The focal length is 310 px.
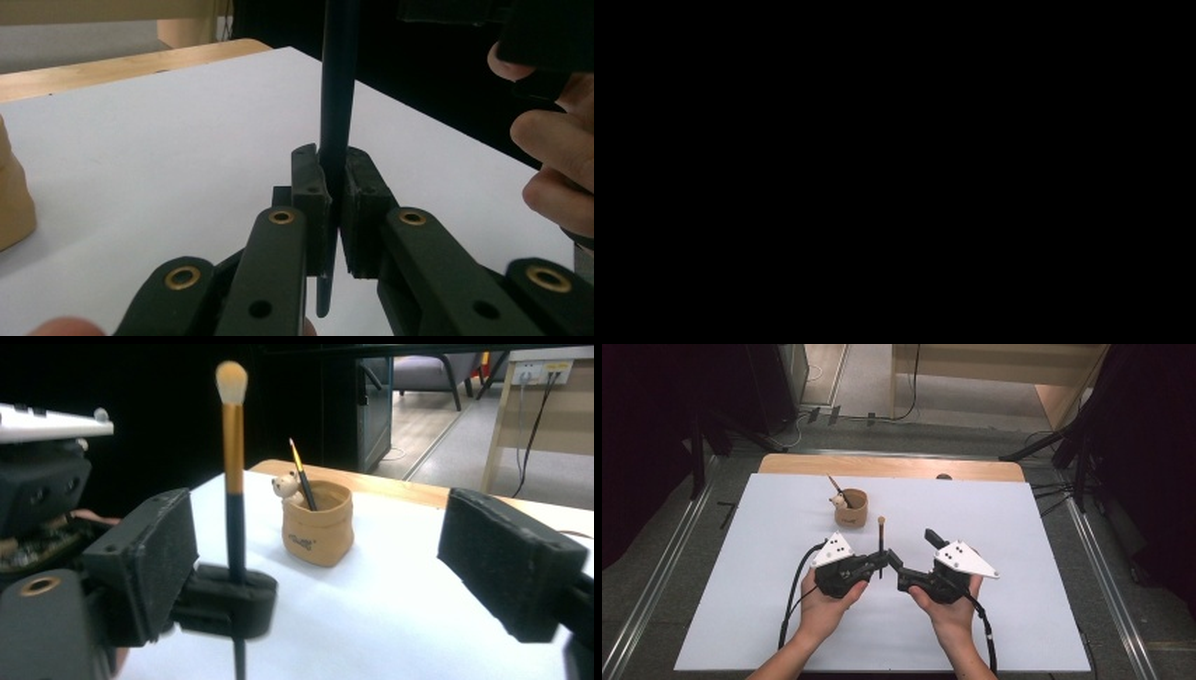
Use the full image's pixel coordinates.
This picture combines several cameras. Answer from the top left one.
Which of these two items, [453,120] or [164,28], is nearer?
[453,120]

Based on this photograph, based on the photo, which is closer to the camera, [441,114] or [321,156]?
[321,156]

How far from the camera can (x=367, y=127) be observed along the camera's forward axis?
1.347ft

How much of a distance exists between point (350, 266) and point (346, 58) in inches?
2.27

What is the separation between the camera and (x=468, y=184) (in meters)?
0.359

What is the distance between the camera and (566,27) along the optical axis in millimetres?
111

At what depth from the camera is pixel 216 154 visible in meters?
0.301

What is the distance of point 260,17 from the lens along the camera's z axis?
1.398 metres

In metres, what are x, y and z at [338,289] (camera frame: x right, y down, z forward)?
(0.030, 0.088, 0.220)

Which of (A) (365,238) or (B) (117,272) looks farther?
(B) (117,272)

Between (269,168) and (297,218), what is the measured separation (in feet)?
0.760

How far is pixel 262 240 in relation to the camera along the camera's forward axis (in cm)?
6.6

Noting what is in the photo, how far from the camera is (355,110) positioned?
439 mm

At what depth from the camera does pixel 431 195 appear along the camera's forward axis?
0.330m

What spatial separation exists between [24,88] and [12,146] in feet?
0.454

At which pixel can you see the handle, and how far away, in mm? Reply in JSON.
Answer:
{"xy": [336, 105], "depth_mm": 84}

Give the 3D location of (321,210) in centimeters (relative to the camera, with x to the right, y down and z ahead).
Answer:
(0.6, 1.1, 8.0)

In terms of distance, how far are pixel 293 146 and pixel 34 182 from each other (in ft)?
0.749
